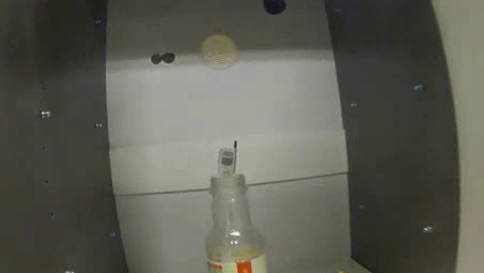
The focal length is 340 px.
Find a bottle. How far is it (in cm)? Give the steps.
Position in the image: (235, 242)
Edges: (206, 242), (262, 235)
Size in pixels = sqrt((262 - 206)^2 + (242 - 235)^2) = 56 px
Real size ≈ 6.0 cm
Distance from the camera = focal length * real size / size in pixels = 340 * 6.0 / 56 = 36.4 cm
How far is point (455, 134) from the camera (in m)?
0.284
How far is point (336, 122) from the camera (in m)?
0.578
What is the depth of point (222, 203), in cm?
34.8
